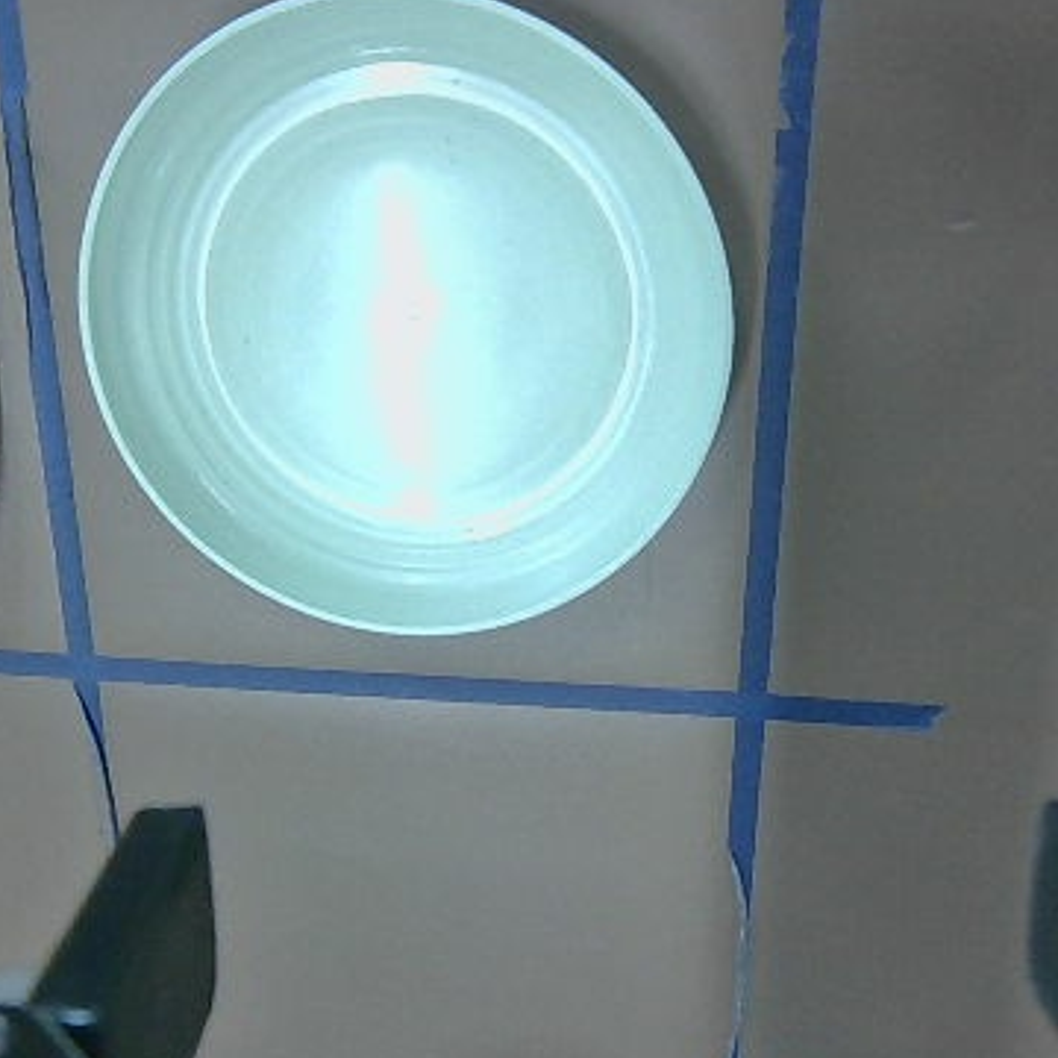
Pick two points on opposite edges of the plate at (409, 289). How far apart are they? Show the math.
Physical span ~ 19.6 cm
Opposite edges: (80, 308), (730, 308)
Span in pixels = 730 - 80 = 650 px
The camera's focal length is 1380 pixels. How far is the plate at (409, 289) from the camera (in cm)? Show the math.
Distance from the camera = focal length * physical span / span in pixels = 1380 * 19.6 / 650 = 41.6 cm
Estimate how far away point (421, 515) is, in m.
0.44
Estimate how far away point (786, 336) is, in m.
0.42
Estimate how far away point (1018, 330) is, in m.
0.41
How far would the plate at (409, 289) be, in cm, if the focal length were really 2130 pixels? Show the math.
Distance from the camera = focal length * physical span / span in pixels = 2130 * 19.6 / 650 = 64.2 cm
